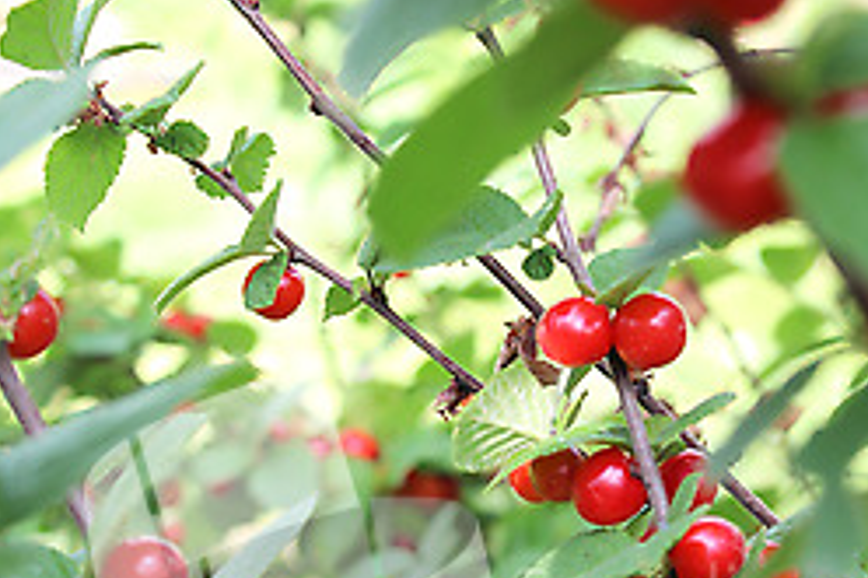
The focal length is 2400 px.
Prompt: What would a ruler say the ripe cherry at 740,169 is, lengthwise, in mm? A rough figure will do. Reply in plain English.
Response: I'd say 13 millimeters.

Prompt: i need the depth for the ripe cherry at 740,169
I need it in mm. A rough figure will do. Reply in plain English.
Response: It's roughly 244 millimeters from the lens.

